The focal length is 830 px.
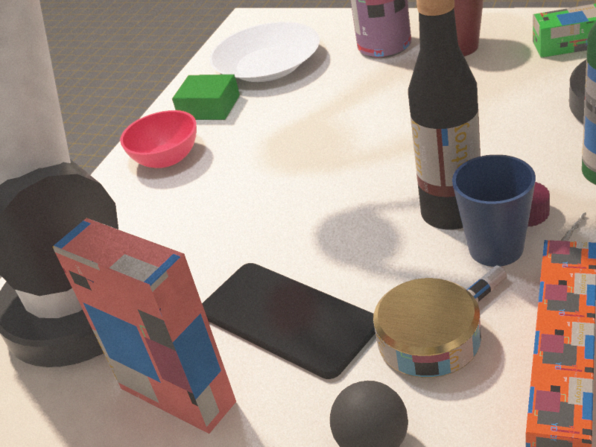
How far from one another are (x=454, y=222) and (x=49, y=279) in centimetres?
36.8

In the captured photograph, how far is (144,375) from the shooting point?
2.144 ft

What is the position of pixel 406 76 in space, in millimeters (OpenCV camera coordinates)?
(133, -181, 1019)

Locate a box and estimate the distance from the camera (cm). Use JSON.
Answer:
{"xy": [148, 321], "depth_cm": 58.6}

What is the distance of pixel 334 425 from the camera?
23.19 inches

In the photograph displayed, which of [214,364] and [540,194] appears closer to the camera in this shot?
[214,364]

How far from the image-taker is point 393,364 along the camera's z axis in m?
0.66

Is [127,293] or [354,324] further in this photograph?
[354,324]

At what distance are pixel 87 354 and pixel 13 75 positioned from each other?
0.26 metres

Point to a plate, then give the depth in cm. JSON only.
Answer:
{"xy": [264, 51], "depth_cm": 112.9}

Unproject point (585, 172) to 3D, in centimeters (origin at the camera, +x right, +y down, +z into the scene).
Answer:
(28.0, -5.0, 80.8)

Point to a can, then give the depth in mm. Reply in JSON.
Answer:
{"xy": [428, 327], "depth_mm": 651}

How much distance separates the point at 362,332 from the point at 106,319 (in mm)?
211

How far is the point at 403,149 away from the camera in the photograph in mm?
902

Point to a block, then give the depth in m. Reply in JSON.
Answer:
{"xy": [207, 96], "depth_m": 1.003}

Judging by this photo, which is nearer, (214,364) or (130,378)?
(214,364)

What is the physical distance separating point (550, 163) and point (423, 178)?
15.8 cm

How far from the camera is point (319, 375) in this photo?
2.215 feet

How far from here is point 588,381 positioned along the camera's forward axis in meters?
0.58

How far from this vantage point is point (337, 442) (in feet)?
1.94

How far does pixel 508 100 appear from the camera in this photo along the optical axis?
93.9cm
